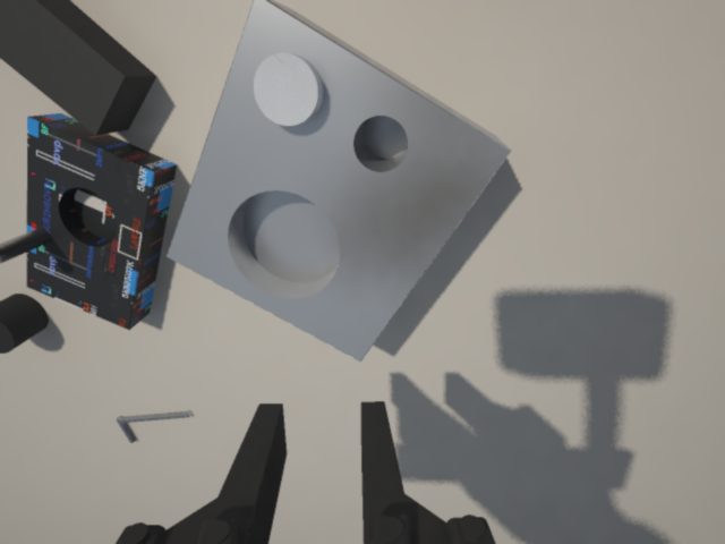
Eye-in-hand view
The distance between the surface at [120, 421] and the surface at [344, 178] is 0.229 metres.
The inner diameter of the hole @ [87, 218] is 0.028 metres.
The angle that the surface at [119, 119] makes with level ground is 90°.
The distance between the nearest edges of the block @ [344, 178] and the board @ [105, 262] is 0.020 metres.
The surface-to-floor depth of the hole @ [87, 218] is 0.009 metres.
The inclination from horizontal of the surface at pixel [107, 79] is 0°.
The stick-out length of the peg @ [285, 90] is 0.007 metres.
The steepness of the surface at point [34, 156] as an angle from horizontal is 0°.
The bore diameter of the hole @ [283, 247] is 0.044 metres.
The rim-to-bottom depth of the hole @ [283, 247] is 0.014 metres.
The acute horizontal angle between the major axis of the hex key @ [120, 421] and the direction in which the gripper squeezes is 14°.
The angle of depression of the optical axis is 63°.
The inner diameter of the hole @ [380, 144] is 0.018 metres.
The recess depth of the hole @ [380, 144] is 0.025 metres.
